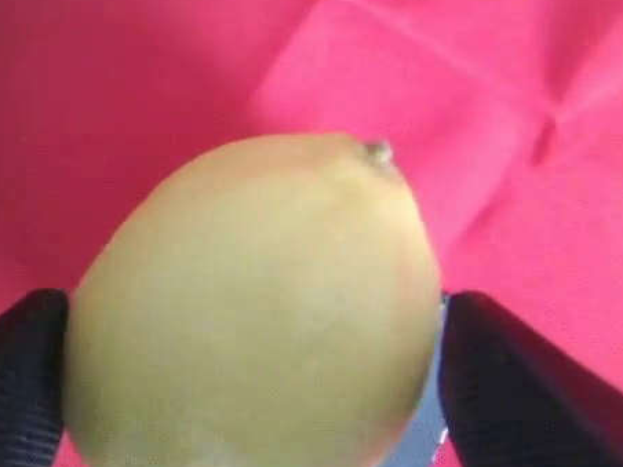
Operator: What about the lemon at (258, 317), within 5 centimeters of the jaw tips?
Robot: yes
